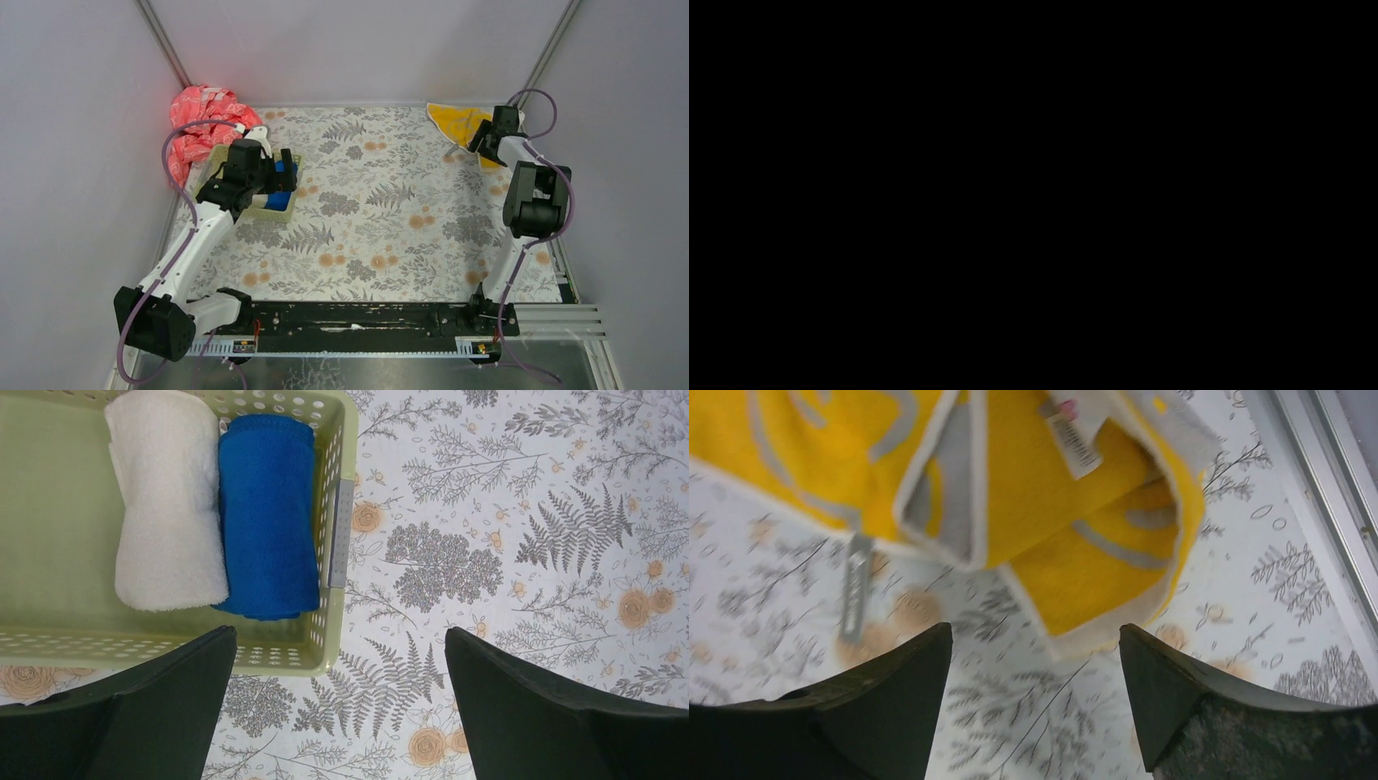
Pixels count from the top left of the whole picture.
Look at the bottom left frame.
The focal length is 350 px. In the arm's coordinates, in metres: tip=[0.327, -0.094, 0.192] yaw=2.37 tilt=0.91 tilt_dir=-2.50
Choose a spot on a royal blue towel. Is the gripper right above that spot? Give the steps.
Royal blue towel: pixel (268, 511)
Going straight down, the gripper lands at: (304, 613)
Error right in the image ≈ -0.033 m
Error up in the image ≈ 0.078 m
Image right, in the arm's axes = (cos(yaw), sin(yaw)) = (cos(2.37), sin(2.37)) = (-0.717, 0.697)
Image up, in the arm's axes = (-sin(yaw), cos(yaw)) = (-0.697, -0.717)
Move = error right · image right + error up · image up = -0.033 · (-0.717, 0.697) + 0.078 · (-0.697, -0.717) = (-0.031, -0.079) m
New position = tip + move = (0.327, -0.094) + (-0.031, -0.079) = (0.296, -0.173) m
Distance to move = √((-0.031)² + (-0.079)²) = 0.085 m
Lined up (within 0.02 m)? 0.085 ≥ 0.02, so no
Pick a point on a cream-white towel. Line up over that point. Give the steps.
Cream-white towel: pixel (167, 503)
Going straight down, the gripper lands at: (304, 613)
Error right in the image ≈ -0.104 m
Error up in the image ≈ 0.081 m
Image right, in the arm's axes = (cos(yaw), sin(yaw)) = (cos(2.37), sin(2.37)) = (-0.717, 0.697)
Image up, in the arm's axes = (-sin(yaw), cos(yaw)) = (-0.697, -0.717)
Move = error right · image right + error up · image up = -0.104 · (-0.717, 0.697) + 0.081 · (-0.697, -0.717) = (0.018, -0.131) m
New position = tip + move = (0.327, -0.094) + (0.018, -0.131) = (0.345, -0.225) m
Distance to move = √(0.018² + (-0.131)²) = 0.132 m
Lined up before the move (within 0.02 m)? 0.132 ≥ 0.02, so no
